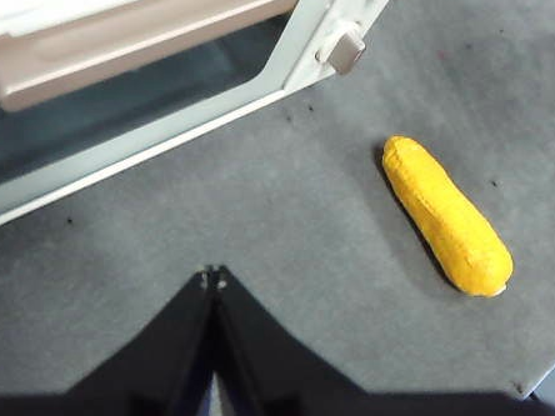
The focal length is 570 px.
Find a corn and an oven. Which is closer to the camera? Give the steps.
Corn: pixel (445, 214), depth ≈ 40.4 cm
Oven: pixel (93, 58), depth ≈ 20.8 cm
Comparison: 20.8 < 40.4
Closer to the camera: oven
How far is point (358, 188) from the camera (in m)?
0.44
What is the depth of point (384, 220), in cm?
42.9
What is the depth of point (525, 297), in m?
0.42
